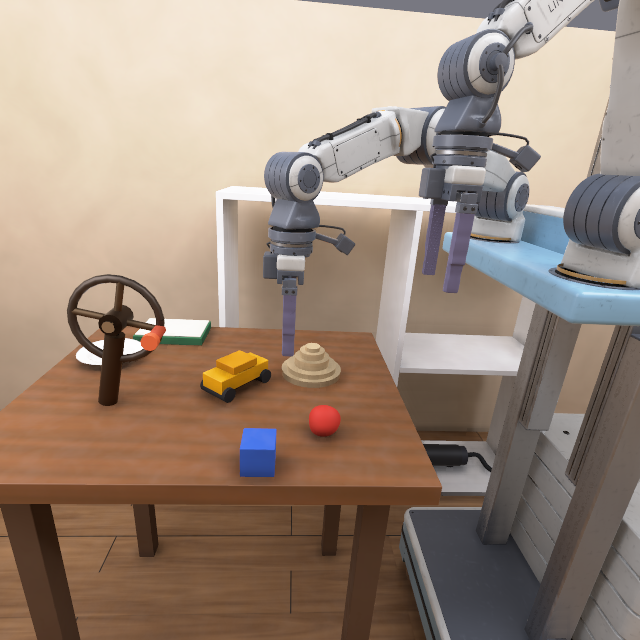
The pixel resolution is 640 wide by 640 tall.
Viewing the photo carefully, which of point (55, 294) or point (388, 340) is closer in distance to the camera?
point (388, 340)

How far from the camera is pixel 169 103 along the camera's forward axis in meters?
1.56

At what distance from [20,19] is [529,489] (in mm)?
2328

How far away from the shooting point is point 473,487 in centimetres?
177.6

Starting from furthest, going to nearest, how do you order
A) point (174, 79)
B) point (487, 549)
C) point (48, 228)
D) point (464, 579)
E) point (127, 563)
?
1. point (48, 228)
2. point (174, 79)
3. point (127, 563)
4. point (487, 549)
5. point (464, 579)

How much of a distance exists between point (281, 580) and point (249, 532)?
0.23m

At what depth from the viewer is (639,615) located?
84.7 centimetres

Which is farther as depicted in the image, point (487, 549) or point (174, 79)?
point (174, 79)

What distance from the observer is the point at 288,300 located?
22.73 inches

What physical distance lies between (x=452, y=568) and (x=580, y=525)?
46.9 centimetres

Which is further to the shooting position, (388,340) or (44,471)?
(388,340)

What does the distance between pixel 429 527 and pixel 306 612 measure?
46.4 centimetres

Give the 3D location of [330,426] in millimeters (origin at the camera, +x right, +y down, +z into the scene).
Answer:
(19, 193, 737)

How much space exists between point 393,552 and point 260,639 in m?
0.54

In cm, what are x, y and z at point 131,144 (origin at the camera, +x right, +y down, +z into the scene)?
(-74.7, -69.5, 160.7)

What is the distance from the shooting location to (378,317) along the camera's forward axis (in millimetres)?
1932

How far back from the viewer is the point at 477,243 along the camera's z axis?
89.7 cm

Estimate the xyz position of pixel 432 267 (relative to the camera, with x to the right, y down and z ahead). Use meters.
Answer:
(0.164, -0.077, 0.593)

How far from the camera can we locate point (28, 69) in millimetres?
1499

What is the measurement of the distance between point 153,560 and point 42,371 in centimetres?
109.4

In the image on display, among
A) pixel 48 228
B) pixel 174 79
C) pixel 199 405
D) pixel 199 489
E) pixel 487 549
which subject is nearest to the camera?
pixel 199 489

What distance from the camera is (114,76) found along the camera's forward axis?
1522mm

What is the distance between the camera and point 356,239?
1793 millimetres
